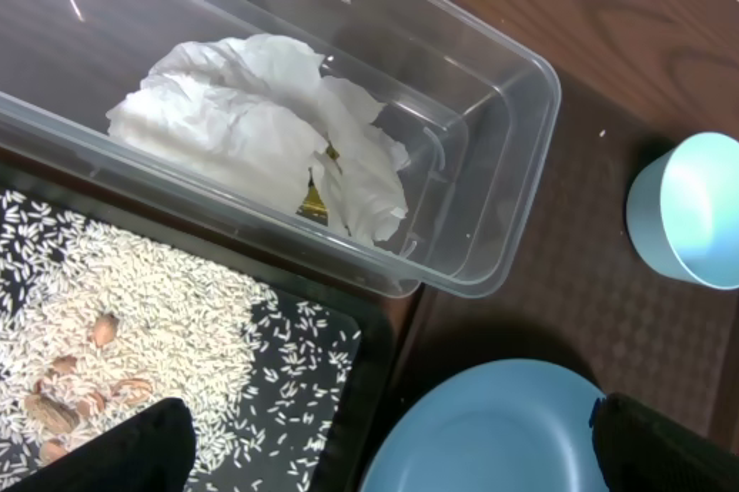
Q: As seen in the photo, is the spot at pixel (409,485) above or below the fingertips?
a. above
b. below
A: b
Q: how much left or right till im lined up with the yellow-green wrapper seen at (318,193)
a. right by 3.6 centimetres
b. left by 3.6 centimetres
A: b
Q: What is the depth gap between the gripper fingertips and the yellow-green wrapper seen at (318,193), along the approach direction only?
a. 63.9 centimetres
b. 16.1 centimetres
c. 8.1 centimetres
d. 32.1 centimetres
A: b
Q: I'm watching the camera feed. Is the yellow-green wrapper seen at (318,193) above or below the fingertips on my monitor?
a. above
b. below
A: a
